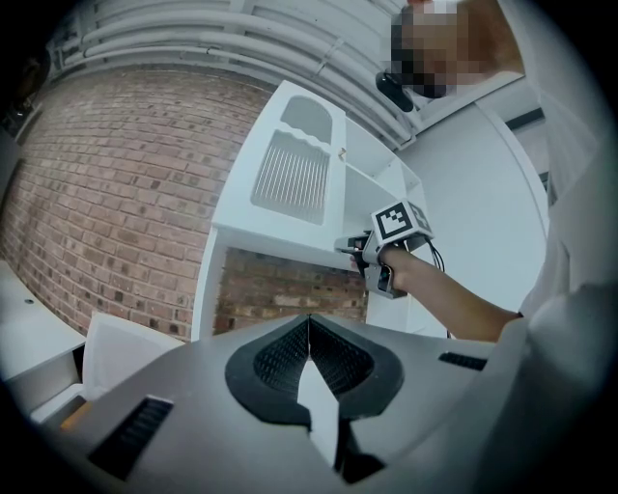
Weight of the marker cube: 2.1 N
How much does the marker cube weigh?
The marker cube weighs 2.1 N.
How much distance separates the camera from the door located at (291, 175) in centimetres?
Roughly 34.4 cm.
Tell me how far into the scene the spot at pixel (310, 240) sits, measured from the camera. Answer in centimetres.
I'd estimate 32.6 cm.
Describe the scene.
A person in a white top reaches toward a white cabinet while holding a device with a black-and-white marker on it. Behind the cabinet is a brick wall, and white pipes run along the ceiling. The black-lined jaws of a gripper are at the bottom of the view.
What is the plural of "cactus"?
The plural of "cactus" is "cacti" or "cactuses".
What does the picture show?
It shows a fisheye view of a person using a hand-held device near a white cabinet in a room with a brick wall.
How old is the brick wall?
Can't tell from the photo.
